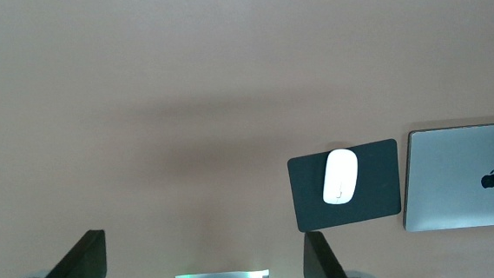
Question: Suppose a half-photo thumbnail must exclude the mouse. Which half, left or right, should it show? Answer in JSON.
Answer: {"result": "left"}

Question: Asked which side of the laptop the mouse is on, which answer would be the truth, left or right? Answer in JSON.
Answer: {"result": "left"}

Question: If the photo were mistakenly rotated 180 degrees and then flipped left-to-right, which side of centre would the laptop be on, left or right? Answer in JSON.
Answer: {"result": "right"}

